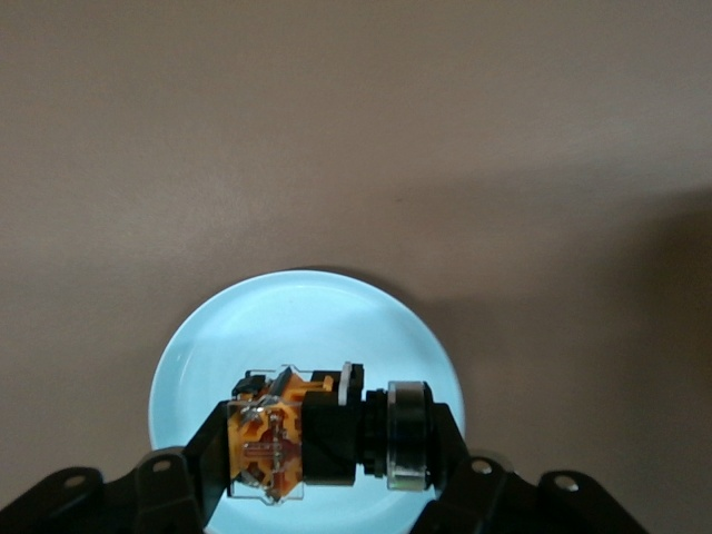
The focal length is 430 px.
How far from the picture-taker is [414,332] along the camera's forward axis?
0.249 metres

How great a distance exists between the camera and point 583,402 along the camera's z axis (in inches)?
10.68

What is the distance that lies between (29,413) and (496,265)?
12.18 inches

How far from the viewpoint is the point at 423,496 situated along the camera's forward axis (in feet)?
0.873

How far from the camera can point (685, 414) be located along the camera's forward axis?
0.893 ft

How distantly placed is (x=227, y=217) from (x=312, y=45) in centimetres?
10.9

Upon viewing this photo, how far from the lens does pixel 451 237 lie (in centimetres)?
25.6

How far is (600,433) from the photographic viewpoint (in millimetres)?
274

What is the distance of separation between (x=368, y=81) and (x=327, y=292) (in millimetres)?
122

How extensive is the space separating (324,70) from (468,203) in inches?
4.42

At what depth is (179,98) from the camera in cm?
24.6

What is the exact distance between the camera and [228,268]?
260mm

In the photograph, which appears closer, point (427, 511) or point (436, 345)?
point (427, 511)

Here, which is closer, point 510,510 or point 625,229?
point 510,510

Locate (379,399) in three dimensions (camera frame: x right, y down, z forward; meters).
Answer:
(0.007, 0.043, 0.144)

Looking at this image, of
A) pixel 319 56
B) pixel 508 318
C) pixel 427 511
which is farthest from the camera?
pixel 508 318

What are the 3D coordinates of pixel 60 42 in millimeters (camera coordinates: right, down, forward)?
(-169, -129, 242)

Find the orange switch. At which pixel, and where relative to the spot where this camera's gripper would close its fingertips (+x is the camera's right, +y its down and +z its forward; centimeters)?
(322, 433), offset (-0.1, -1.2, -3.0)
